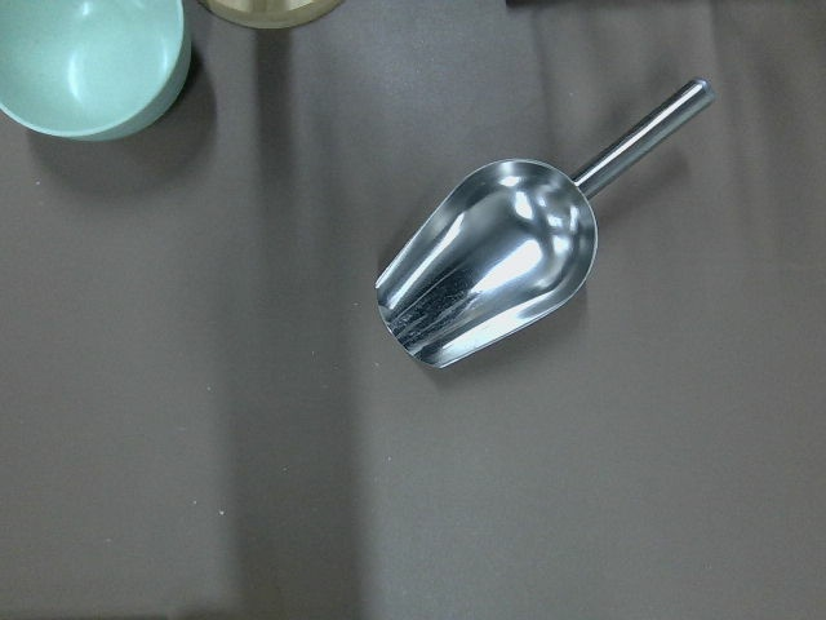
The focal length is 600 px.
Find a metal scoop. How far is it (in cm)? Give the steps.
Pixel: (503, 252)
Edges: (502, 161), (594, 254)
Size in pixels = √((594 − 502)² + (254 − 161)²) = 131 px
Physical size ≈ 7.9 cm
Distance from the camera = focal length × physical size / size in pixels = 600 × 7.9 / 131 = 36.2 cm
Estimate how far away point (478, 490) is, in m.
0.393
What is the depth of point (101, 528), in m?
0.401
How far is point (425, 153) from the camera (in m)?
0.408
